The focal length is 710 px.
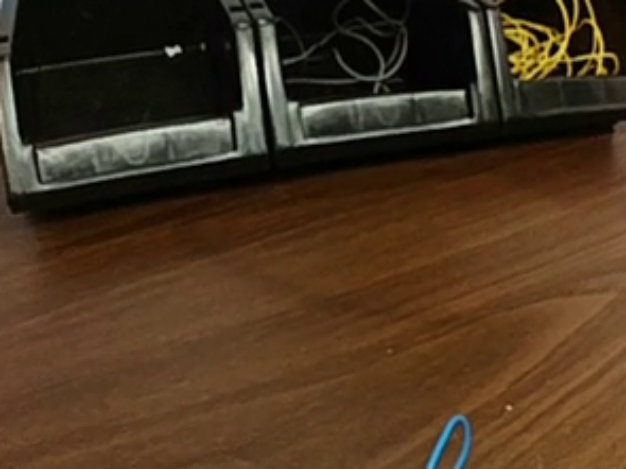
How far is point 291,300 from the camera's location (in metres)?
0.30

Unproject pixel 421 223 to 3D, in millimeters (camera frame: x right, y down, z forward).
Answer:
(52, -5, 342)

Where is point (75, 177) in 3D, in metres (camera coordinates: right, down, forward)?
(-0.105, -0.025, 0.302)

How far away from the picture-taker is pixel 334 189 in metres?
0.36

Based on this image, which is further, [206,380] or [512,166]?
[512,166]

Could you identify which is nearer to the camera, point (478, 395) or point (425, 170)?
point (478, 395)

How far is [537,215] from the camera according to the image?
35.2cm

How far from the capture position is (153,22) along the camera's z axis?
43.5 cm

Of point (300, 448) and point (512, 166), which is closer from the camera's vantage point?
point (300, 448)

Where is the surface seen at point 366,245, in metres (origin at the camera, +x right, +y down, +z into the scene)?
(0.025, 0.005, 0.329)

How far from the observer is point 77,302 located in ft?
0.96

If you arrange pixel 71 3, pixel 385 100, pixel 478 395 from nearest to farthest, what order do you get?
1. pixel 478 395
2. pixel 385 100
3. pixel 71 3

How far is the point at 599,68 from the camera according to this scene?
1.294ft

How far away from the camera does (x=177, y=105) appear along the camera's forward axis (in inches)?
15.86

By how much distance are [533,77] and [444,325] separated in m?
0.18

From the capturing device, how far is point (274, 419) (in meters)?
0.26

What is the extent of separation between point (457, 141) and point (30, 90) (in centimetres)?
25.7

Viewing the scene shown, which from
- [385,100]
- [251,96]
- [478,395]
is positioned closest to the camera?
[478,395]

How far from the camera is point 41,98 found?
16.00 inches

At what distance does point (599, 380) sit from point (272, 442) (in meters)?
0.14

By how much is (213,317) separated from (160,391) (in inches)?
1.65

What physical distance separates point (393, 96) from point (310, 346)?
0.14 metres

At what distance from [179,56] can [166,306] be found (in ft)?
0.70
